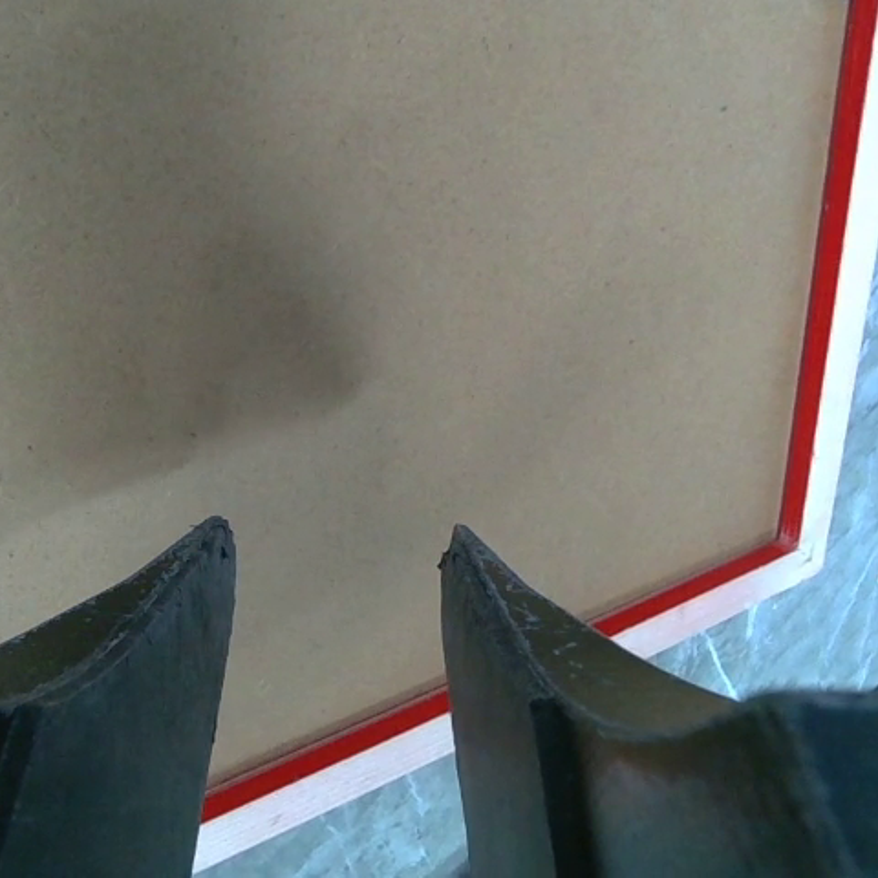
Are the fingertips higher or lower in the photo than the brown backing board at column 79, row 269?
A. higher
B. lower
B.

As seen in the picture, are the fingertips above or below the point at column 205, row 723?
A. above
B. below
A.

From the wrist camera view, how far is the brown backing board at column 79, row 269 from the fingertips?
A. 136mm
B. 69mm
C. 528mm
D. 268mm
B.

